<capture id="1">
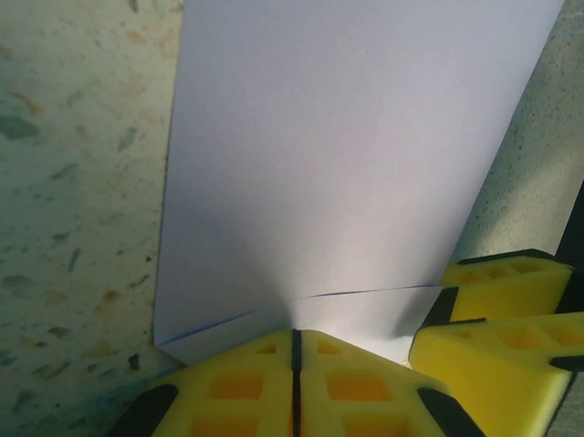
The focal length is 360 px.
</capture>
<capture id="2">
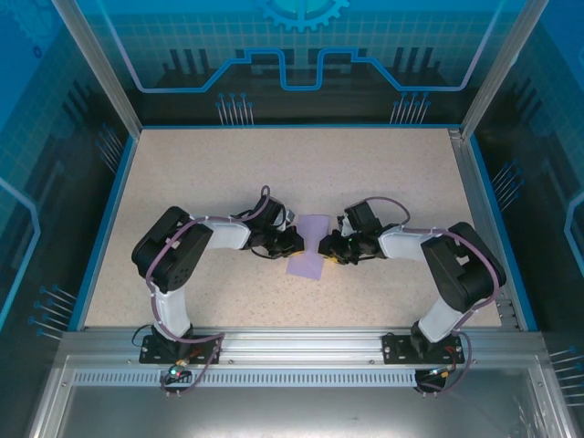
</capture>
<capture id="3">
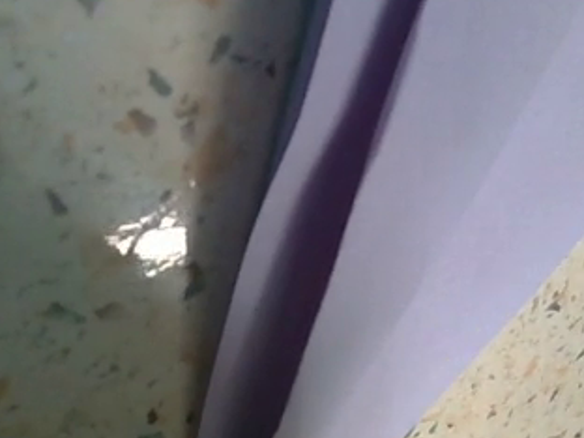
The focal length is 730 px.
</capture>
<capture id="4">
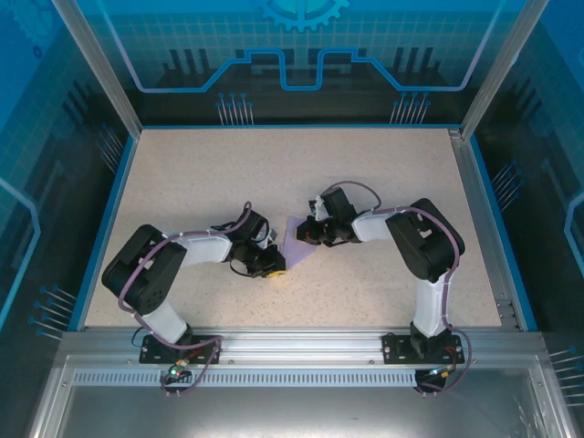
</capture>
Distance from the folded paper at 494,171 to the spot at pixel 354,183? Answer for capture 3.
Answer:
2.3 centimeters
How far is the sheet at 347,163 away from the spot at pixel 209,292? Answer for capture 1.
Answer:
4.2 centimeters
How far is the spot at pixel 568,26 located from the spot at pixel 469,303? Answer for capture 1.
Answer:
16.4 centimeters
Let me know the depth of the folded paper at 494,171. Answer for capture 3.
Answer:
8.8 centimeters
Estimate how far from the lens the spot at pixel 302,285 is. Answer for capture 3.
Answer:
7.4 centimeters
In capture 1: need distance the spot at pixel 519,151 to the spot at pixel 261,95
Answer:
19.0 centimeters
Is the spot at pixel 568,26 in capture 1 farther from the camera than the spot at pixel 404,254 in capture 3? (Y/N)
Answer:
Y
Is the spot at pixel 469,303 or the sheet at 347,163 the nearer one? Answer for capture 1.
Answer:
the sheet at 347,163
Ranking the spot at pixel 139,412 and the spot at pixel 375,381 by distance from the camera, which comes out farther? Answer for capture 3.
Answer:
the spot at pixel 375,381
